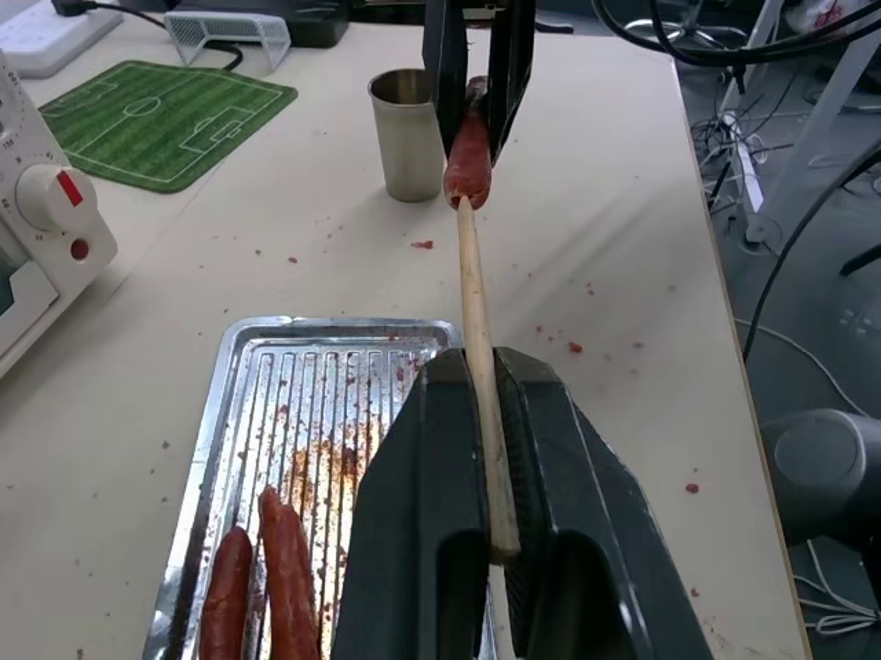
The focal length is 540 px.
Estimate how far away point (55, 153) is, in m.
0.291
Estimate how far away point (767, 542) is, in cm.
23.4
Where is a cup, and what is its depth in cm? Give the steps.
Pixel: (408, 132)
Edges: (396, 70), (421, 201)
Apparent size = sqrt((421 - 396)**2 + (201 - 70)**2) = 133 px
Real size ~ 9.5 cm
Distance = focal length * real size / apparent size = 540 * 9.5 / 133 = 38.6 cm
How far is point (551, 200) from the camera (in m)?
0.419
